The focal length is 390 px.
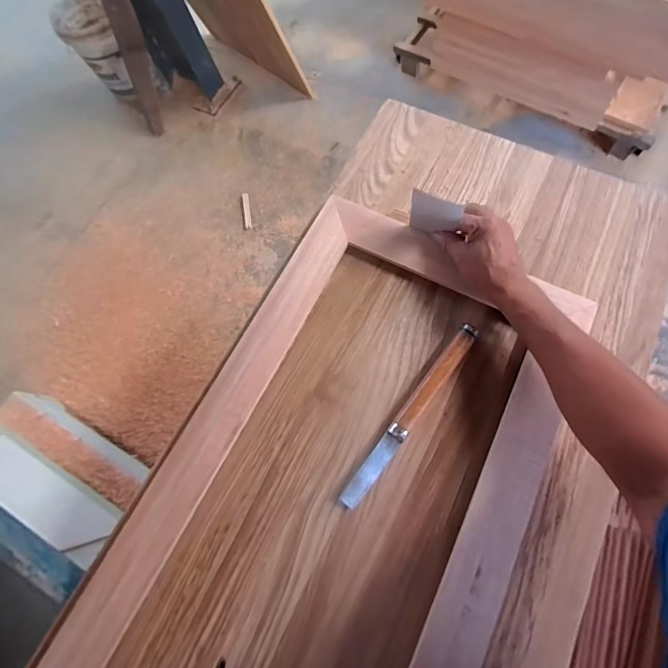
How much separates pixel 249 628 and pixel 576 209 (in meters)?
0.666

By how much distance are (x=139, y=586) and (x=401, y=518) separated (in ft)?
0.958

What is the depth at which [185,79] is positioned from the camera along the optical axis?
72.37 inches

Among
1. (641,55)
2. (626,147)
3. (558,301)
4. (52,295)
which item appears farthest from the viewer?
(52,295)

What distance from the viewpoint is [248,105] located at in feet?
5.796

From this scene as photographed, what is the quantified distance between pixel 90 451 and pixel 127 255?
2.516 feet

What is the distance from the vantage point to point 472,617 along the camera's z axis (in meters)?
0.413

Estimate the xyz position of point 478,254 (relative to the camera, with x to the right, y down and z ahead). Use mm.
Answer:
(174, -97, 442)

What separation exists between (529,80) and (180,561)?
1.834m

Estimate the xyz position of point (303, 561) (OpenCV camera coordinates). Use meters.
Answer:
(-0.030, 0.251, 0.471)

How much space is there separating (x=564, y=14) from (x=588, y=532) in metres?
1.554

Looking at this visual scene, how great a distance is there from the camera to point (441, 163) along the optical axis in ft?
1.879

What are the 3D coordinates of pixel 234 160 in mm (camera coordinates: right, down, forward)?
(-437, -784, 1704)

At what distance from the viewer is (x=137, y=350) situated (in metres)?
1.488

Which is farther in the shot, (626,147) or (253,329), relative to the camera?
(626,147)

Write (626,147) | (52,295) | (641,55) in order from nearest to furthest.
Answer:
1. (641,55)
2. (626,147)
3. (52,295)

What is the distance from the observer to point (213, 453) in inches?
19.48

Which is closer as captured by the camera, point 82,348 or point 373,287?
point 373,287

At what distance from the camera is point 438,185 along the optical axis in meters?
0.564

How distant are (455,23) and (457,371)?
157.7cm

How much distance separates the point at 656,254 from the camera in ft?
1.613

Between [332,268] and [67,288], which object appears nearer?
[332,268]

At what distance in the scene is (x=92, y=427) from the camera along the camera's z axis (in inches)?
55.76
